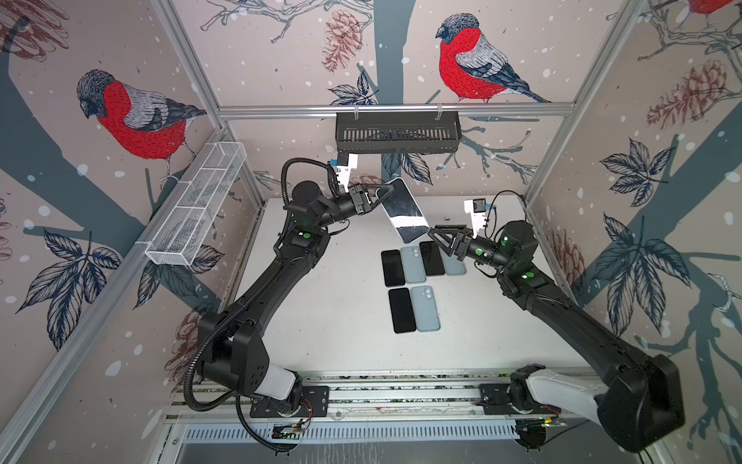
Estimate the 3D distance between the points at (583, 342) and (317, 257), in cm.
51.1
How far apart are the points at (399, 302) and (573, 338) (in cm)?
49.4
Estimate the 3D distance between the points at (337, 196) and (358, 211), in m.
0.07
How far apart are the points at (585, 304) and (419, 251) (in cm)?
57.8
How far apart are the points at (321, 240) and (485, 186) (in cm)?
91.0
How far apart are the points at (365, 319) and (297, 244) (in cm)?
43.4
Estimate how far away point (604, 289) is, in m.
0.85
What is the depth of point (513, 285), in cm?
58.7
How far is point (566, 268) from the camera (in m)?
1.03
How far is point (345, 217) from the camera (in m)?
0.64
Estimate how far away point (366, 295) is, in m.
0.96
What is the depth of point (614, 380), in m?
0.41
